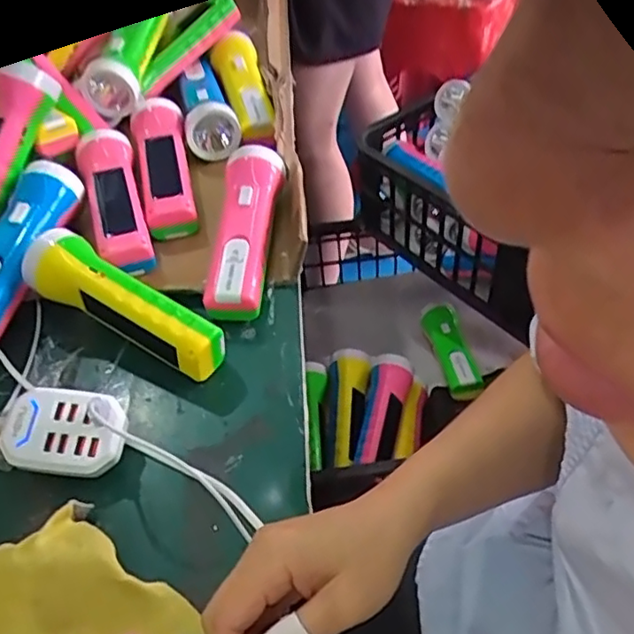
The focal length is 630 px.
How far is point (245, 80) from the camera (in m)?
0.67
